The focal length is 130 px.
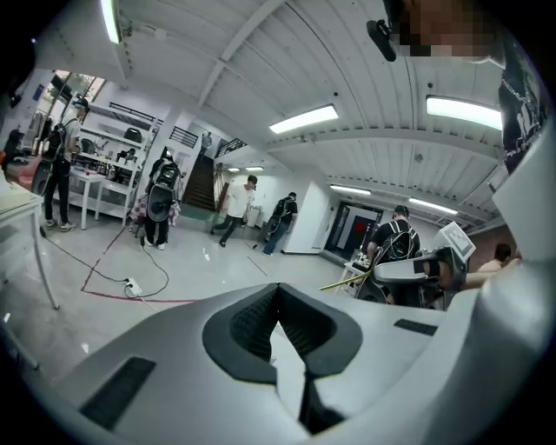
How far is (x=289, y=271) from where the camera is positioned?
9.288 ft

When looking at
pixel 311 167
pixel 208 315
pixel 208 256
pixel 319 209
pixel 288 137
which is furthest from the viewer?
pixel 319 209

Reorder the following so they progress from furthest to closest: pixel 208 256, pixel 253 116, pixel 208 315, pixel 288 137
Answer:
pixel 288 137 → pixel 253 116 → pixel 208 256 → pixel 208 315

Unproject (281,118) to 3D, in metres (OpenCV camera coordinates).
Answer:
(0.112, -2.007, 2.193)

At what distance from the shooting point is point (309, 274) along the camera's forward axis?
304.8 centimetres

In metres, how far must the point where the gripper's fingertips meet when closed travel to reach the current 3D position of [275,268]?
2.773

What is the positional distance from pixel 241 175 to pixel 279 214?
348.2 cm

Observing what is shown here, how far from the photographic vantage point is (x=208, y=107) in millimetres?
2272

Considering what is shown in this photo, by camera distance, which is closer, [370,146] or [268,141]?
[370,146]

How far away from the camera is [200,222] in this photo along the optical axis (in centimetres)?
306.1

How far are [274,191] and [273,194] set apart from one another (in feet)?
0.325

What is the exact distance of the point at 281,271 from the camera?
268.2cm

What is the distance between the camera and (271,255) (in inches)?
136.66

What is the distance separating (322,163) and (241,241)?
10.751ft

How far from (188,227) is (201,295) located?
224.9 centimetres

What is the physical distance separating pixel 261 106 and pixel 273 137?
107.9 centimetres

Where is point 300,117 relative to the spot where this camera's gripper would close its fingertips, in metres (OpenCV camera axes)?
(0.321, -1.472, 1.408)

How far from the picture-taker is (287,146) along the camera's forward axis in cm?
289.0

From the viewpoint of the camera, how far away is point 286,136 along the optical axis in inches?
110.12

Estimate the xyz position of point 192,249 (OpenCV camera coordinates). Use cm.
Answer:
(-150.7, 51.2, 209.9)

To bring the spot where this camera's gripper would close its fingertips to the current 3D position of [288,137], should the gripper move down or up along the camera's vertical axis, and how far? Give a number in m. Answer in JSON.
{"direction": "up", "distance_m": 2.047}

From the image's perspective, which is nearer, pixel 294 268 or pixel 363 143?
pixel 363 143

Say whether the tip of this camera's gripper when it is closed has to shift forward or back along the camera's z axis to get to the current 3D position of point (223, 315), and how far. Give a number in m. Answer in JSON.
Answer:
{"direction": "back", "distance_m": 0.045}

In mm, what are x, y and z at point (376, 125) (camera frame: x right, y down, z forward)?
(1544, -1466, 1454)

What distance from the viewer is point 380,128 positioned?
144.3 centimetres

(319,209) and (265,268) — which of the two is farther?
(319,209)

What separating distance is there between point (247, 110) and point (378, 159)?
9.684ft
